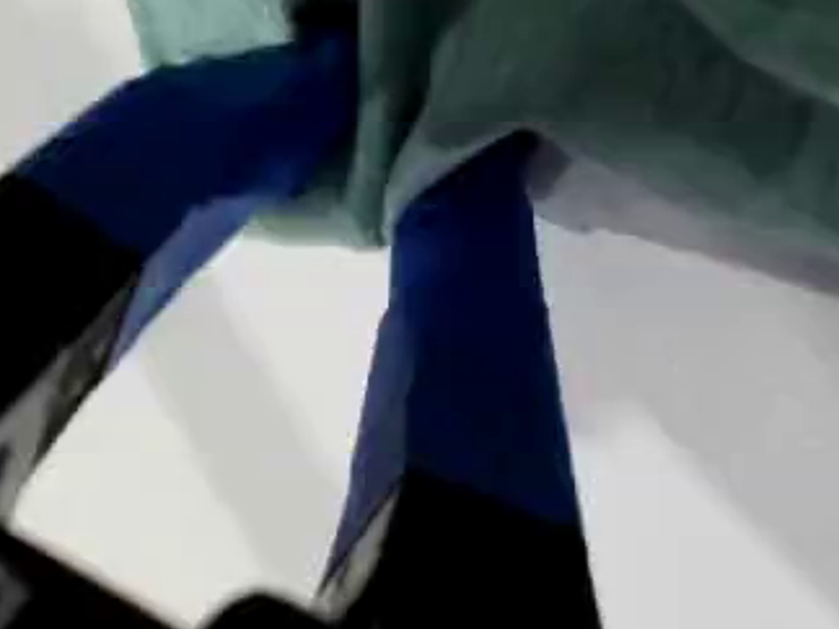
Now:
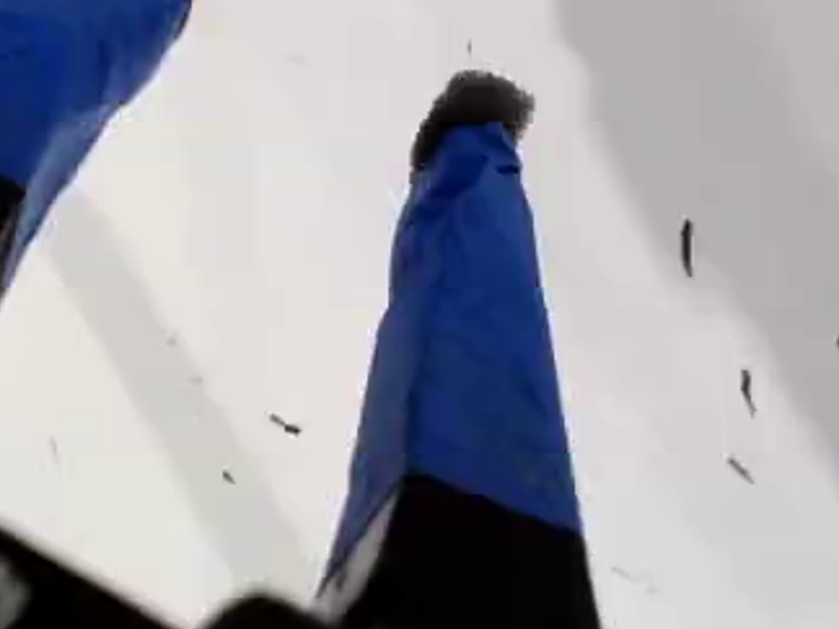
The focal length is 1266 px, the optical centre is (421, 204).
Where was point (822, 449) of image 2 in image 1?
out of view
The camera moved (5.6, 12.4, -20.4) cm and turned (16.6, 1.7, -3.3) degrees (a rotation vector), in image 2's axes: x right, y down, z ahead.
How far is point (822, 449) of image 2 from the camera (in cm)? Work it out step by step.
Same point in image 1: out of view, so can't triangulate
Depth by eye ≈ 23.2 cm
